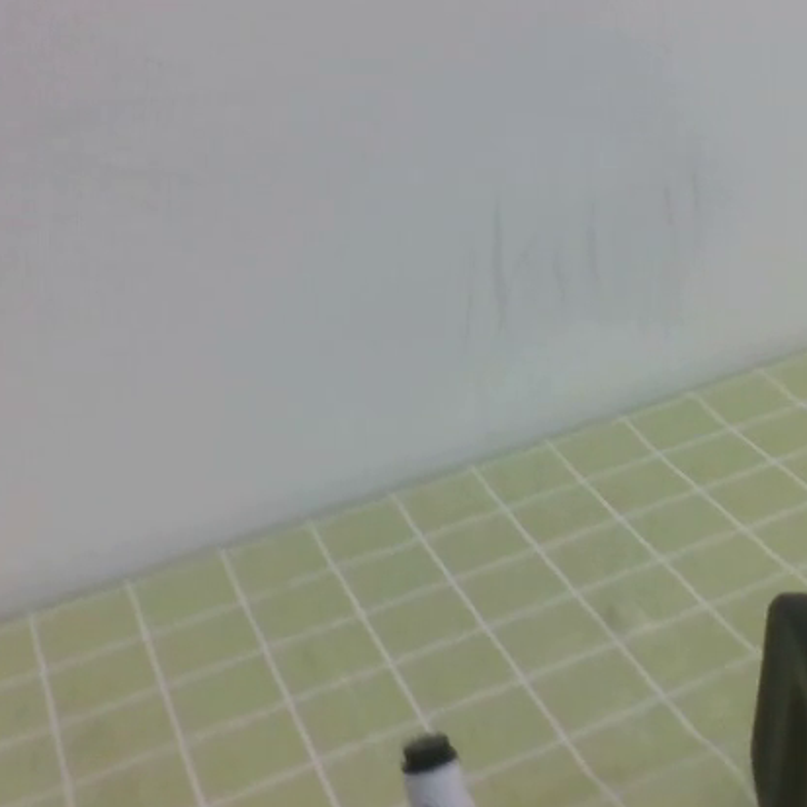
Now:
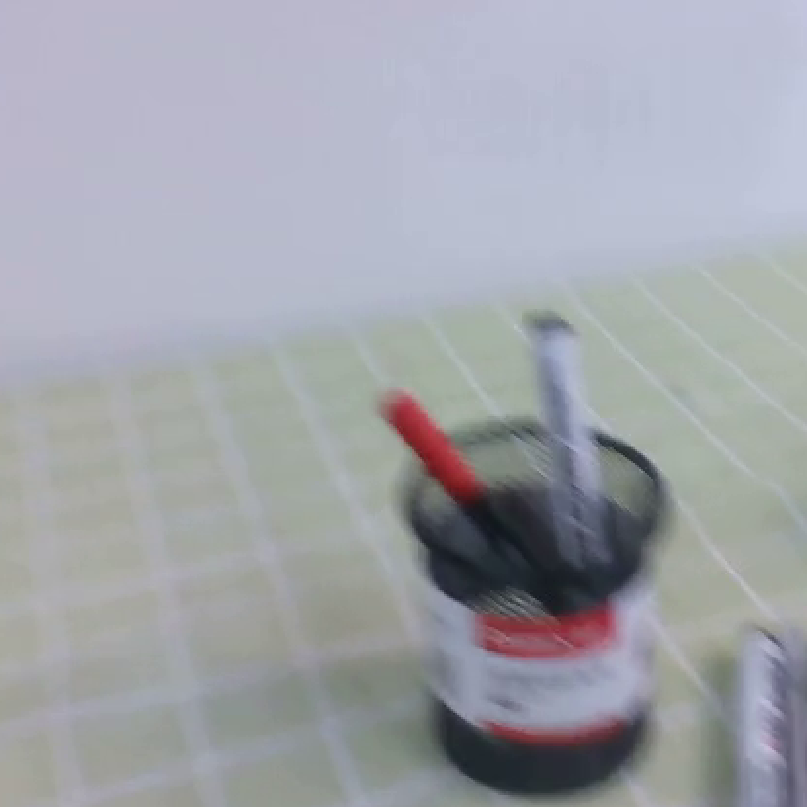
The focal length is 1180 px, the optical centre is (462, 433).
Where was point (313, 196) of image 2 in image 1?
[144, 408]
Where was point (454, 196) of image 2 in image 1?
[314, 378]
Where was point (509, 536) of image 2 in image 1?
out of view
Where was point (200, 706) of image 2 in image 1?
out of view
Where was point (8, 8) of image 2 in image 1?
out of view
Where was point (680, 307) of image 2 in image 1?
[593, 471]
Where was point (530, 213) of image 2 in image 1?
[407, 381]
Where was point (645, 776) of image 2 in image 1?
out of view
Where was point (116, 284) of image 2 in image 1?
out of view
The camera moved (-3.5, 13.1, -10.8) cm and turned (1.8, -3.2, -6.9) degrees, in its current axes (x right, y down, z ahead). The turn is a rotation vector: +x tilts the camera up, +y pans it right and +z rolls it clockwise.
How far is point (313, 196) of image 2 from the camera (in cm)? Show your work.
Match in image 1: (144, 408)
Lens distortion: small
Corrected for the turn = (144, 408) rotated by (-1.8, 3.2, 6.9) degrees = (217, 412)
Parallax in y = 412 - 196 = 216 px
Pixels from centre = 412 - 433 = -21 px
Depth = (focal length × move down - pixels from centre × move ahead) / parallax = (1180 × 13.1 - (-21) × (-10.8)) / 216 = (15458 - 226.8) / 216 = 15231.2 / 216 = 70.5 cm
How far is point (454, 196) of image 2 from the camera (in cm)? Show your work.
Match in image 1: (314, 378)
Lens distortion: small
Corrected for the turn = (314, 378) rotated by (-1.8, 3.2, 6.9) degrees = (386, 402)
Parallax in y = 402 - 196 = 206 px
Pixels from centre = 402 - 433 = -31 px
Depth = (focal length × move down - pixels from centre × move ahead) / parallax = (1180 × 13.1 - (-31) × (-10.8)) / 206 = (15458 - 334.8) / 206 = 15123.2 / 206 = 73.4 cm
